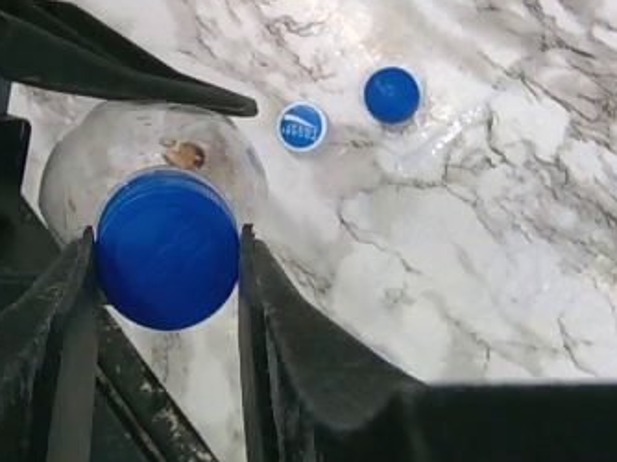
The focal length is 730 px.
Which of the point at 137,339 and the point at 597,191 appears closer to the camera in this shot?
the point at 597,191

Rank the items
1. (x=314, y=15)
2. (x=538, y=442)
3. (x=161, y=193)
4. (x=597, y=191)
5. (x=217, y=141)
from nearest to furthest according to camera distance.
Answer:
(x=538, y=442) < (x=161, y=193) < (x=217, y=141) < (x=597, y=191) < (x=314, y=15)

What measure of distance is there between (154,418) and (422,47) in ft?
0.900

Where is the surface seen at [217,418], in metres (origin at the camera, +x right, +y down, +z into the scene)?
(-0.054, 0.109, 0.433)

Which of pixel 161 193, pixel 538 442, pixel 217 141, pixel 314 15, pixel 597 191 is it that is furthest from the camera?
pixel 314 15

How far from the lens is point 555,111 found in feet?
1.319

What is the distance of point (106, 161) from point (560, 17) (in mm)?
298

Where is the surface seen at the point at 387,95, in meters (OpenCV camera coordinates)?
(0.042, -0.075, 0.405)

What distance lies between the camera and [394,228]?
1.368 ft

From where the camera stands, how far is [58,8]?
0.216 metres

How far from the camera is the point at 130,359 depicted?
45.7 cm

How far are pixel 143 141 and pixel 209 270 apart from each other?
65mm

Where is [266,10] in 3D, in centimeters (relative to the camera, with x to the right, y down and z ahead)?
(-2.5, -13.3, 43.0)

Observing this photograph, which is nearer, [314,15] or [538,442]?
[538,442]

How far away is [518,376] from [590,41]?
0.180 metres

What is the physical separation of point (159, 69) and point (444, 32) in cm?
24.5

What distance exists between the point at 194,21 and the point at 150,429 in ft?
0.838

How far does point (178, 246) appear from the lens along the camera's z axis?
0.140 m

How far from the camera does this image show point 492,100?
40.8cm

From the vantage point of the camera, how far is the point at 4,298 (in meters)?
0.196

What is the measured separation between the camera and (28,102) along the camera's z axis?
0.459 metres

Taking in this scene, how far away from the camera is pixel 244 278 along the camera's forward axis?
123 millimetres
